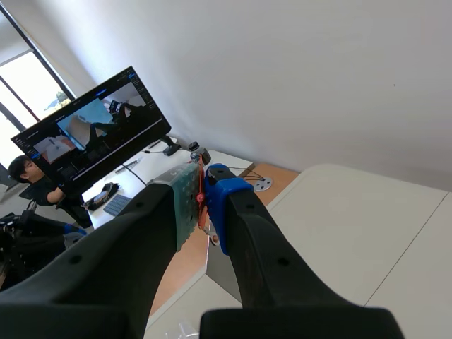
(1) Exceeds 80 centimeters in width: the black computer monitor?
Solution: no
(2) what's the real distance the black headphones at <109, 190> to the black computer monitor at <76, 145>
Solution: approx. 39 centimeters
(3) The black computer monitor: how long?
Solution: approx. 60 centimeters
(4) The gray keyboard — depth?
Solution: approx. 143 centimeters
